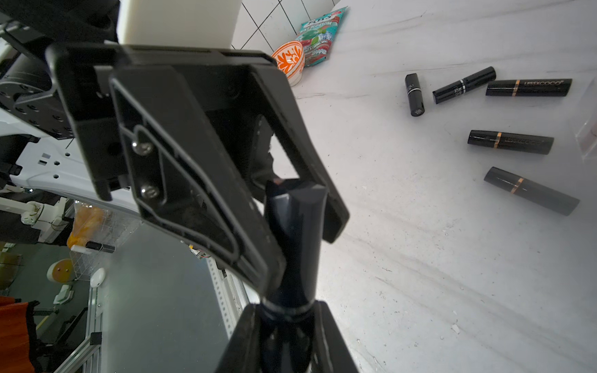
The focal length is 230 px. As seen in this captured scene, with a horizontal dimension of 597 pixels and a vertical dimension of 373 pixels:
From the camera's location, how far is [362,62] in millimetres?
506

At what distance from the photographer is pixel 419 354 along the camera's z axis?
286mm

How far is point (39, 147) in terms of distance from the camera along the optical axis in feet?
0.867

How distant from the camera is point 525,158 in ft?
1.003

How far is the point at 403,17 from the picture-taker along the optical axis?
0.498m

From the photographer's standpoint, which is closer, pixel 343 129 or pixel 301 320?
pixel 301 320

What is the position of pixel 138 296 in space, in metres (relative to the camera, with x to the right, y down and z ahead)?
(-0.429, 0.275, 0.593)

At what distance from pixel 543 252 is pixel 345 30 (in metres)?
0.547

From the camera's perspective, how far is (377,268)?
340 millimetres

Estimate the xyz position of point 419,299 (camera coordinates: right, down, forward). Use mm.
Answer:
(153, 133, 305)

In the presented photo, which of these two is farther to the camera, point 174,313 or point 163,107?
point 174,313

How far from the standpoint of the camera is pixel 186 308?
0.494 m

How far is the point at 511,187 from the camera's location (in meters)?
0.295

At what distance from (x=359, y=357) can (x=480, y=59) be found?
457mm

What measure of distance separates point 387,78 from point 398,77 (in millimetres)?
20

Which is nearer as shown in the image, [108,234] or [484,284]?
[484,284]

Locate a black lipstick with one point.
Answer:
[296,234]

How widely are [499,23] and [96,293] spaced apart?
45.74 inches
